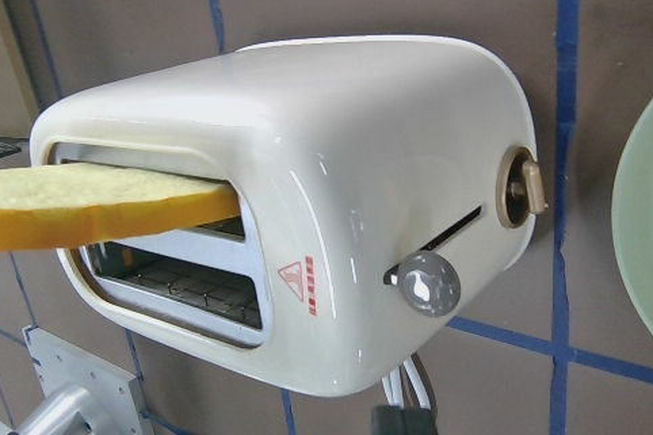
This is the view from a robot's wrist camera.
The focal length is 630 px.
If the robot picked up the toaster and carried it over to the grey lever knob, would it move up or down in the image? Down.
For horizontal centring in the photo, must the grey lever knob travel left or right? Left.
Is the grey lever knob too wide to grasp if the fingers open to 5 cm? No.
